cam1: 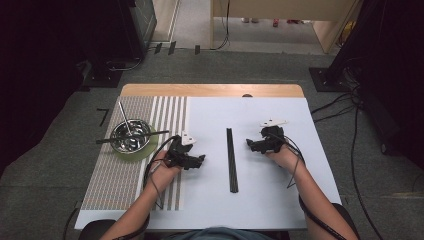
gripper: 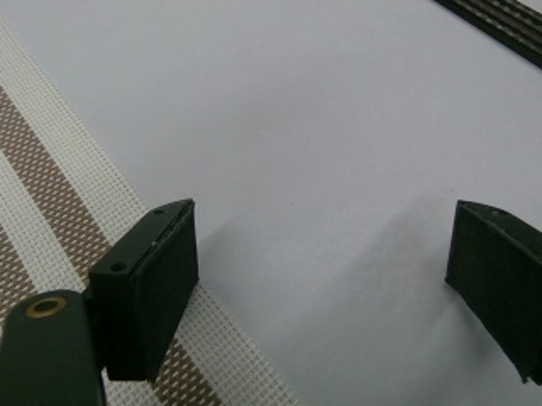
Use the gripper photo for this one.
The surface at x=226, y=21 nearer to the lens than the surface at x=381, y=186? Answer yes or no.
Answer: no
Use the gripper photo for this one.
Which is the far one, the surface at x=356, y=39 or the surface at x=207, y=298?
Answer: the surface at x=356, y=39
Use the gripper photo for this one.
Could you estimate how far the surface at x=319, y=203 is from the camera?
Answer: 115 millimeters
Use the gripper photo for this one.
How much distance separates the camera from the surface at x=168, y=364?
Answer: 97 millimeters
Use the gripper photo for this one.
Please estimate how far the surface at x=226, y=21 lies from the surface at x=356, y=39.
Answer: 54 millimeters
